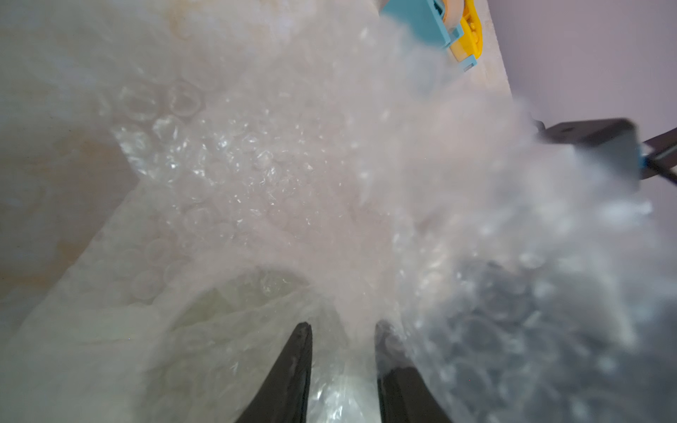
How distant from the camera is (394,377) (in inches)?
2.78

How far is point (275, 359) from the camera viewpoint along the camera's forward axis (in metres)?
0.17

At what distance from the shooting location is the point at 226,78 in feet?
0.61

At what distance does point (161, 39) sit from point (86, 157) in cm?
9.1

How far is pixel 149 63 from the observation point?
0.16 meters

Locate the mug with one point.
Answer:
(234,304)

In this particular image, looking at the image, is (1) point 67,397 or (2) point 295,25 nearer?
(1) point 67,397

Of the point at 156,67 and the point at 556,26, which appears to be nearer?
the point at 156,67

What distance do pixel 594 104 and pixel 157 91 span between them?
0.63 m

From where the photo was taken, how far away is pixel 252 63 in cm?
19.7

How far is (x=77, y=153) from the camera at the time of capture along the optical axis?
0.451ft

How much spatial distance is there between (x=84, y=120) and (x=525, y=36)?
2.271 feet

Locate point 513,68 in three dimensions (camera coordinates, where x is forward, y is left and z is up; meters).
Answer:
(0.509, -0.374, 0.275)

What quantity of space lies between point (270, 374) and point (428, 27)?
12.72 inches

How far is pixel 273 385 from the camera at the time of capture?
0.209 ft

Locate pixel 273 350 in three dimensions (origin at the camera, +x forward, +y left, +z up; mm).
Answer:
(175, 50, -101)

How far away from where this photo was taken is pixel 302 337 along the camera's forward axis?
0.08 metres

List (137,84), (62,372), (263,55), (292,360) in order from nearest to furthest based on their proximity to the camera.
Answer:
(292,360) → (62,372) → (137,84) → (263,55)
